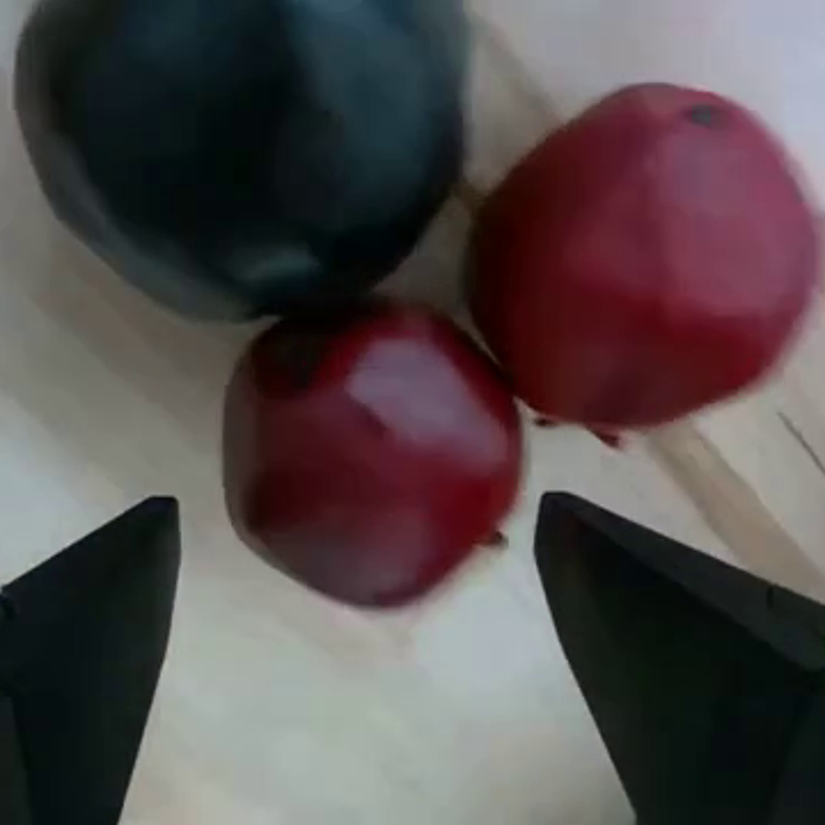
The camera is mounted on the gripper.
Question: i wonder if the dark red fruit at x=370, y=409 is wider than 9 centimetres
Answer: no

